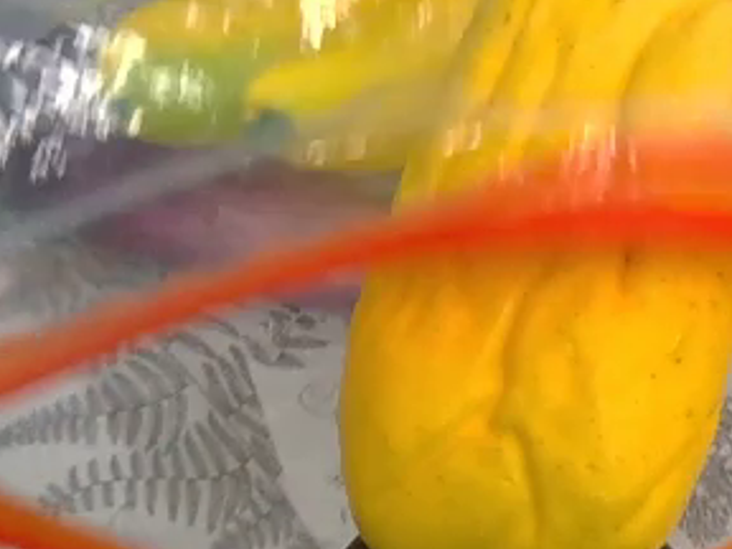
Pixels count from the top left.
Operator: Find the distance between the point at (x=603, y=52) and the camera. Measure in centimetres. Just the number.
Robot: 12.2
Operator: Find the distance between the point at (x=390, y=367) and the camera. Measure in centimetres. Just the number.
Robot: 11.5
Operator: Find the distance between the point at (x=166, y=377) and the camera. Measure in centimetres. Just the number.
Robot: 26.0
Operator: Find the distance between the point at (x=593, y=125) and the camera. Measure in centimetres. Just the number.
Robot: 11.9
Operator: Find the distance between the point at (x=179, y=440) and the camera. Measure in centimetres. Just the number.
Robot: 25.3
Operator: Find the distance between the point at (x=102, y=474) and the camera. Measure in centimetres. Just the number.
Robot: 25.3
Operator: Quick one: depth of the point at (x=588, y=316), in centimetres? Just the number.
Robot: 11.2
